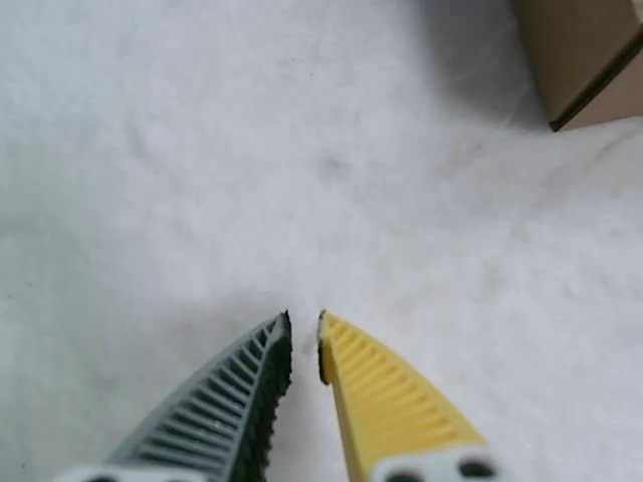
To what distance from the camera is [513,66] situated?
0.533ft

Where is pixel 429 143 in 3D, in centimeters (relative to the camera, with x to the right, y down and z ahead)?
(3.9, -3.5, 16.1)

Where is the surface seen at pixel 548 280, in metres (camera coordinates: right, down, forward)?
(0.075, 0.013, 0.149)

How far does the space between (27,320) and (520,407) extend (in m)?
0.167

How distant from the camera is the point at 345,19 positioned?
17.2cm

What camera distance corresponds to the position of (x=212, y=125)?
0.166 m

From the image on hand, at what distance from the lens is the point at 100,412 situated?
0.150 m

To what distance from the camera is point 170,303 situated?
0.154 meters

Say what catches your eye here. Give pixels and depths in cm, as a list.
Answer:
- box [593, 60]: 11.8 cm

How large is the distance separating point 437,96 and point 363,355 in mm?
99

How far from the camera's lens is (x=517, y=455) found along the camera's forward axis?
14.0 centimetres

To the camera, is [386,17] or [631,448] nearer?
[631,448]

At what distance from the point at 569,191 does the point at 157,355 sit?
5.89 inches

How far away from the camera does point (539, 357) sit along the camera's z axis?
0.477ft

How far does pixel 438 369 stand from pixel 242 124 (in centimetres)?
10.9

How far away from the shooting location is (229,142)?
0.164m
